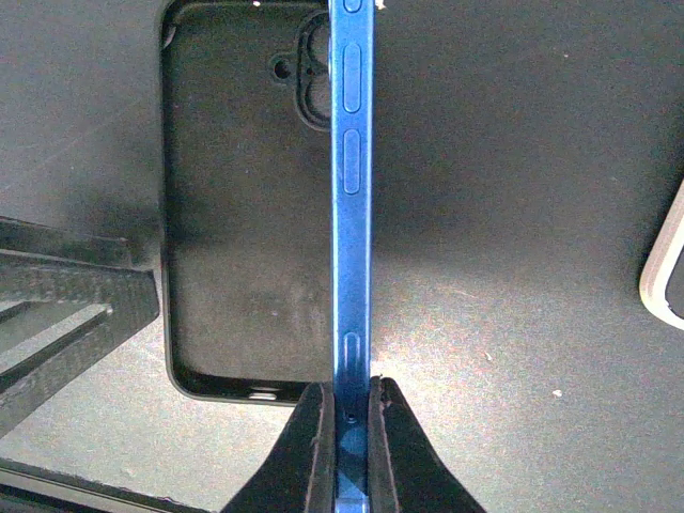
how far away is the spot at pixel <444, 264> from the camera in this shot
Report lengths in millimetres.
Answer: 159
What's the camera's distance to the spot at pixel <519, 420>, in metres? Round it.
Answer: 0.17
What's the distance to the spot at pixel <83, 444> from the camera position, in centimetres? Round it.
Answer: 20
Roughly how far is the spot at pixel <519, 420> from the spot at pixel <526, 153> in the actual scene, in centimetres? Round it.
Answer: 10
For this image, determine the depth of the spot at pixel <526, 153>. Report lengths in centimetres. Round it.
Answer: 15
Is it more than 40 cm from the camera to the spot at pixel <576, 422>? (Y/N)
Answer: N
